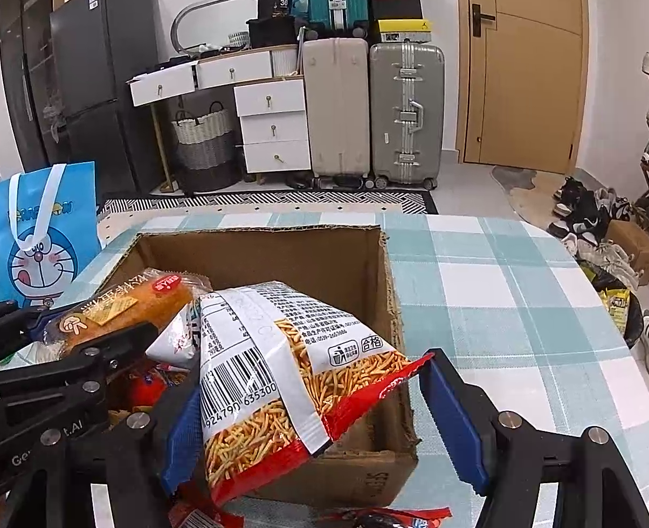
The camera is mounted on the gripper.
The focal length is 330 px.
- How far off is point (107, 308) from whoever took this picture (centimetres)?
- 15.6 cm
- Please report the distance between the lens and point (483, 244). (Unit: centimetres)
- 41.6 cm
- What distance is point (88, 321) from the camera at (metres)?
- 0.144 m
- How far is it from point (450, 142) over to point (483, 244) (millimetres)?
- 1939 mm
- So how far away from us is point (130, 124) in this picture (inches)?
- 67.9 in
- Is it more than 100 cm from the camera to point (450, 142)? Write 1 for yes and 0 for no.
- 1
